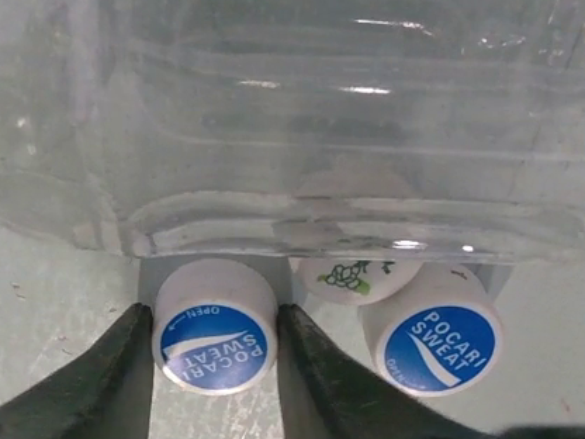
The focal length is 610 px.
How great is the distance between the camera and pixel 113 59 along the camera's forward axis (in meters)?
0.12

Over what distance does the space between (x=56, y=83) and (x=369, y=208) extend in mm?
70

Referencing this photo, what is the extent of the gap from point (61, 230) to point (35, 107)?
0.03m

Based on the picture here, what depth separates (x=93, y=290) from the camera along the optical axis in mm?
143

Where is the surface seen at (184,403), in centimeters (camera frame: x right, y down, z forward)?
(-3.0, 5.0, 16.1)

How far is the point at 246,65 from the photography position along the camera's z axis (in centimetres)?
12.1

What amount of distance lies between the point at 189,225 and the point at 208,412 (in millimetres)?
61

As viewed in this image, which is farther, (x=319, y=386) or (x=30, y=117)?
(x=30, y=117)

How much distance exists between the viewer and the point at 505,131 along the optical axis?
0.13 metres

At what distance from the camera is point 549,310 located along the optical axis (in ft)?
0.51

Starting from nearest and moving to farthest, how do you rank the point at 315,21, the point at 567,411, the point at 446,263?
the point at 315,21 < the point at 446,263 < the point at 567,411

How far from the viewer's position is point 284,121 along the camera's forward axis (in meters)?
0.13

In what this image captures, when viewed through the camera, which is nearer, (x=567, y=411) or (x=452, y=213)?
(x=452, y=213)

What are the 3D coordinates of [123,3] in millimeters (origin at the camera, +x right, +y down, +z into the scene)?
(-33, -42, 115)

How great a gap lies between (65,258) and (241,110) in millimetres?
55

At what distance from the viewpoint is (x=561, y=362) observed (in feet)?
0.53

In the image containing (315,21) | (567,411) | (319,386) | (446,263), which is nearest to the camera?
(319,386)

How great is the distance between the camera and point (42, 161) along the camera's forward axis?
0.13 m

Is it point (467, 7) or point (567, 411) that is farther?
point (567, 411)

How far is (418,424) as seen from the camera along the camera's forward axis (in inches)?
3.14

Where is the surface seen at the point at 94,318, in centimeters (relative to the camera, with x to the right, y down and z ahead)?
(-5.0, 2.5, 14.7)

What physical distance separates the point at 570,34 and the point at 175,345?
3.95 inches

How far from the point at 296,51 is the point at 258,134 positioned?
18 millimetres
